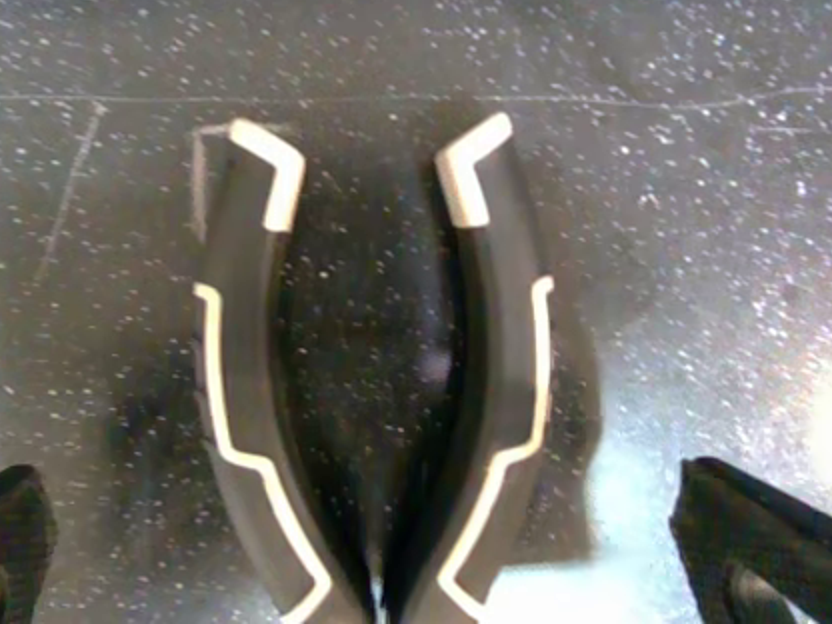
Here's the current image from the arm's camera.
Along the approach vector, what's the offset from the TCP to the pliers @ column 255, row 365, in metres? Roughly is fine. 0.01
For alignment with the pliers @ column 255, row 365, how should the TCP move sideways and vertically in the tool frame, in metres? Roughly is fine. left: 0.02, up: 0.02
